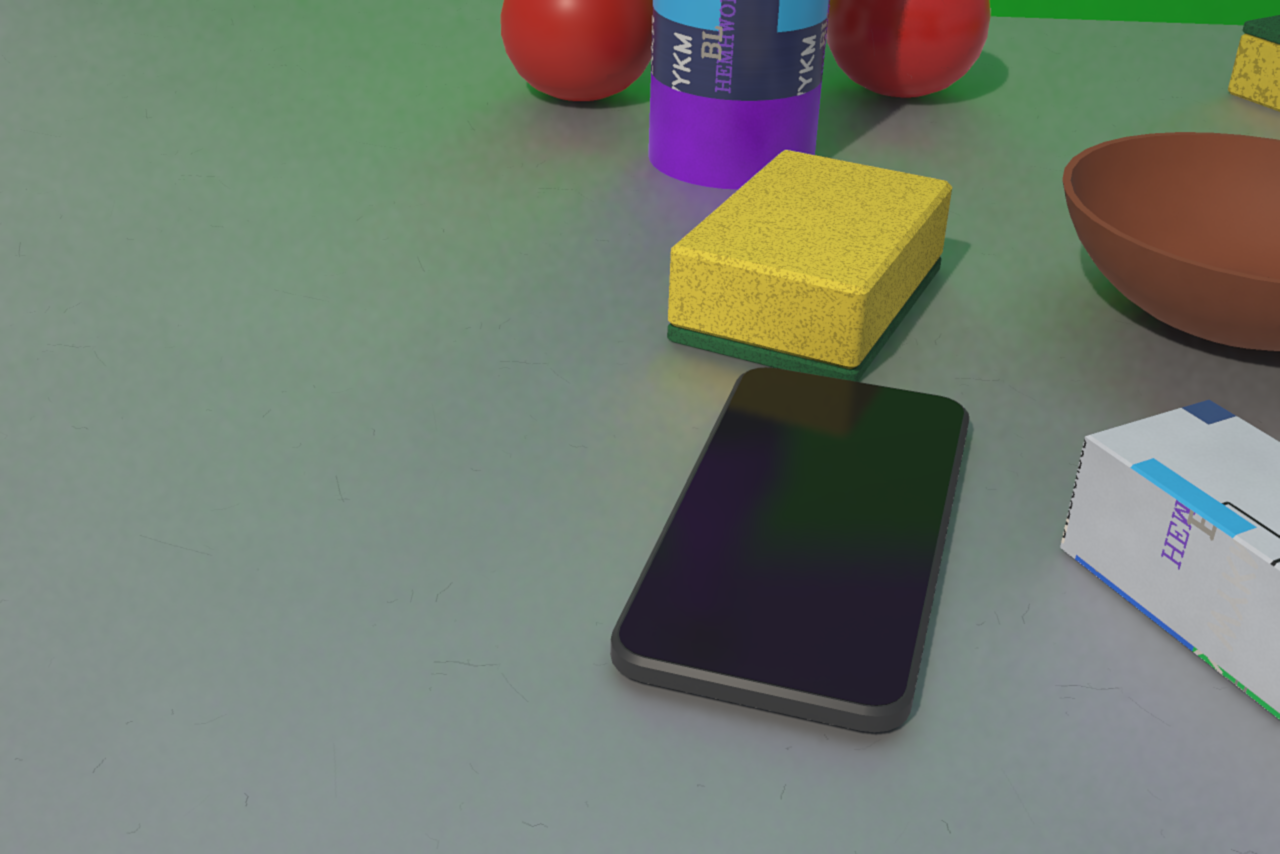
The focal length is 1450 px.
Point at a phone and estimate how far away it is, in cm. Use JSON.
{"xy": [802, 552], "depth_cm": 39.1}
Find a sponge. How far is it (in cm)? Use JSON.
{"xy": [808, 265], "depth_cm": 48.1}
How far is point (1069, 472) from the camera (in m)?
0.445
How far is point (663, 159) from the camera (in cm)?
64.2
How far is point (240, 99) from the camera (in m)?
0.713
